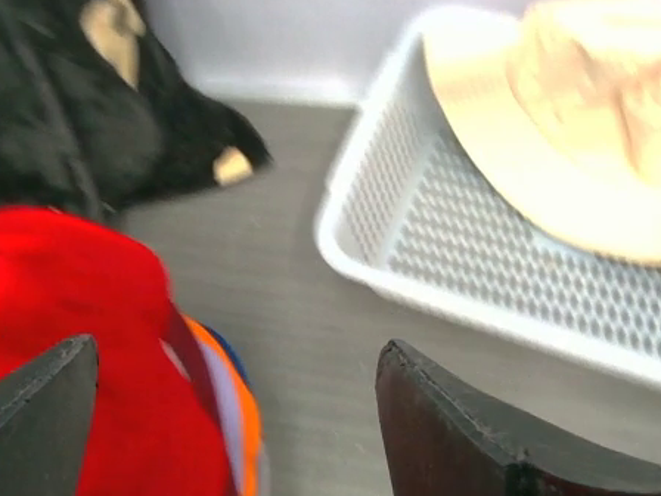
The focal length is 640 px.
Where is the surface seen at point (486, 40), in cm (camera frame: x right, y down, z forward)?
(12.0, -16.2, 52.7)

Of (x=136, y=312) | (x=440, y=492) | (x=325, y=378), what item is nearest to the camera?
(x=440, y=492)

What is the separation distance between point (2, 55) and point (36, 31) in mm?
28

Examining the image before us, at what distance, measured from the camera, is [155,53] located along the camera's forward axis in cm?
58.2

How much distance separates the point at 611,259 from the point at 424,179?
0.545 ft

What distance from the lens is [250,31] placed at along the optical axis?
617 mm

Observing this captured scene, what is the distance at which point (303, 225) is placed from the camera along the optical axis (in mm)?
586

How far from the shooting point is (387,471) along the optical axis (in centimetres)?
48.0

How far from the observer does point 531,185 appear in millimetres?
570

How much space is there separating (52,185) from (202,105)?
18.8 cm

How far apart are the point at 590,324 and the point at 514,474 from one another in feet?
1.587

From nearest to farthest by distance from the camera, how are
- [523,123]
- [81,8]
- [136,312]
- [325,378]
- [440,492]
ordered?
1. [440,492]
2. [136,312]
3. [81,8]
4. [325,378]
5. [523,123]

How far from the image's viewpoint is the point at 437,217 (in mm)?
577

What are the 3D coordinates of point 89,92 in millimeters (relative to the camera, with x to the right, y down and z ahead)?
(-185, -119, 473)

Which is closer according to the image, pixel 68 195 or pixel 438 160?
pixel 68 195

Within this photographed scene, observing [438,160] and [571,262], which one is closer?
[571,262]

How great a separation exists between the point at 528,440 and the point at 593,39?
47.1 centimetres

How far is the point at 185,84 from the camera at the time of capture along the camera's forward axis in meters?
0.642

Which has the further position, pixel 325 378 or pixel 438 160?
pixel 438 160

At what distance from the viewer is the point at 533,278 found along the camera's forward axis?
0.546 metres

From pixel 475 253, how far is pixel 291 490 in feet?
0.814

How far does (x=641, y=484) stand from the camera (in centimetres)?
6.7

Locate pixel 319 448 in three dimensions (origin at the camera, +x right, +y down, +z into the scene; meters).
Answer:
(-0.009, 0.154, 0.490)
